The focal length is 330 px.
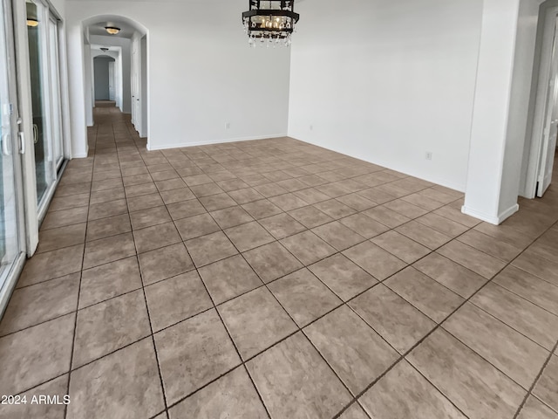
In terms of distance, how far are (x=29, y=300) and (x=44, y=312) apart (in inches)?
7.4

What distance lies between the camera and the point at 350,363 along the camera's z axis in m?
1.75

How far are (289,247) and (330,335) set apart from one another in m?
1.11

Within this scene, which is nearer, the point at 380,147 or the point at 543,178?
the point at 543,178

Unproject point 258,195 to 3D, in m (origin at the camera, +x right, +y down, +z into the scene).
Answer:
(-0.26, -0.18, 4.26)

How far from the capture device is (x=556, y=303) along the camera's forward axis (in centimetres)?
231

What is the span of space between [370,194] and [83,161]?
461cm

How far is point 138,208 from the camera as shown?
3699mm

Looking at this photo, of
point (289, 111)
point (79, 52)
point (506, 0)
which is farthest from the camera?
point (289, 111)

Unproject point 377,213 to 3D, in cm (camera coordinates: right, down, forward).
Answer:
(112, 4, 379)

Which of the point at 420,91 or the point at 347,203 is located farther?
the point at 420,91

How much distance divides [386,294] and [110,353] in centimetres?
175

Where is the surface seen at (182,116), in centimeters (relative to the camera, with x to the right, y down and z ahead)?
(-194, -187, 671)

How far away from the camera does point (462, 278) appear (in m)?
2.56

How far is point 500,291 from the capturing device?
2.40 m

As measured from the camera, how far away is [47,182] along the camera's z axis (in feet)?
13.3

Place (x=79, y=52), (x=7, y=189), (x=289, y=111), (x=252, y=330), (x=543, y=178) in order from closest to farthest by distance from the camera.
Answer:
(x=252, y=330), (x=7, y=189), (x=543, y=178), (x=79, y=52), (x=289, y=111)

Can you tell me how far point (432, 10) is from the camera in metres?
4.59

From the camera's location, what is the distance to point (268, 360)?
175cm

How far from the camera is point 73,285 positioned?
2.32m

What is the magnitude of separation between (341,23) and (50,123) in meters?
5.04

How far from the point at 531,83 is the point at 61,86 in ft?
21.3
